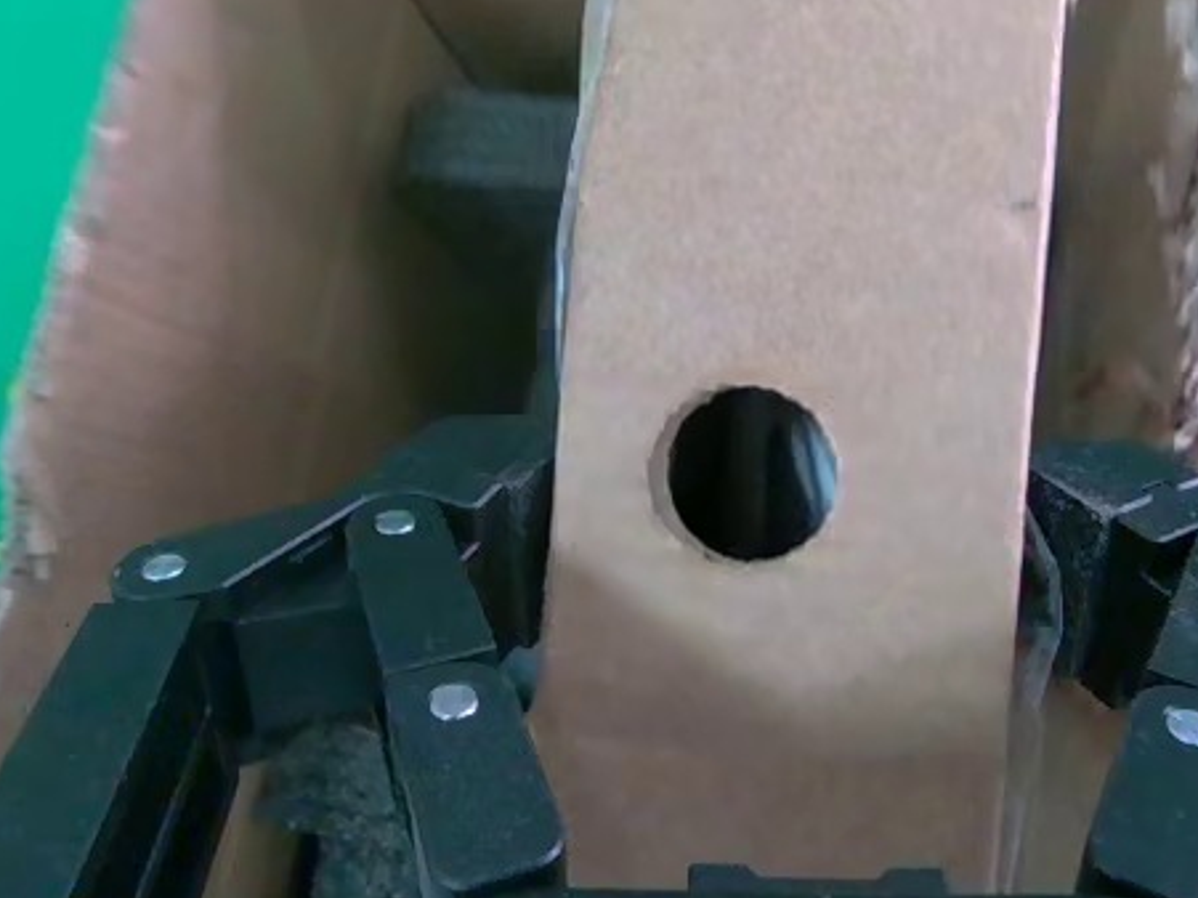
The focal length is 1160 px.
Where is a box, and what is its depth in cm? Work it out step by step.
Location: (808, 171)
Edge pixels: (569, 268), (1041, 304)
Span in pixels = √((1041 − 569)² + (304 − 268)²) = 473 px
Physical span ≈ 4.8 cm
Distance = focal length × physical span / span in pixels = 1160 × 4.8 / 473 = 11.8 cm
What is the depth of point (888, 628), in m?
0.117
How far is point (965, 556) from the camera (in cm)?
11.6
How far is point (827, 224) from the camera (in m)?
0.118
